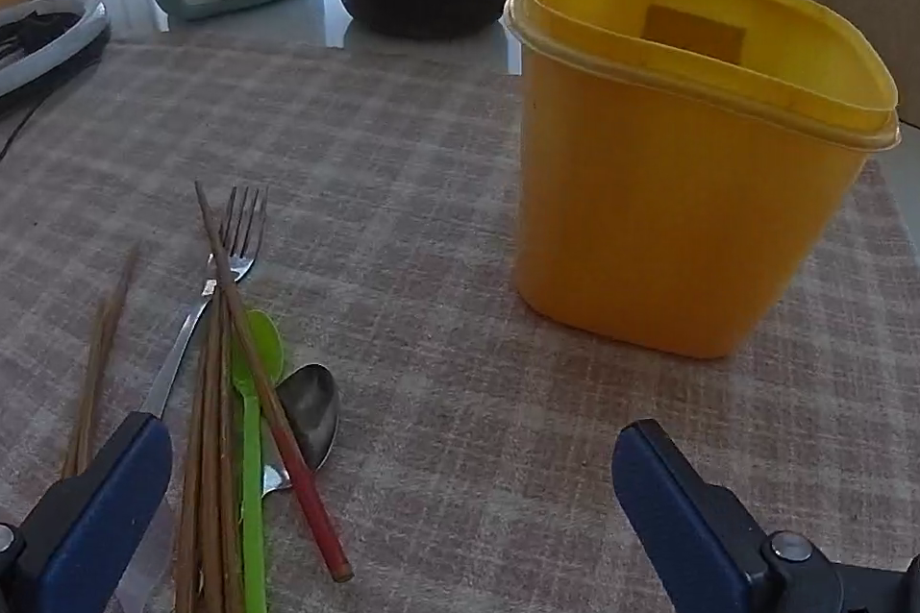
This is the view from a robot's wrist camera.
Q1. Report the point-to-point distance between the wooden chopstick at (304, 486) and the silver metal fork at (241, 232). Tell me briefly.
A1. Close to 152 millimetres.

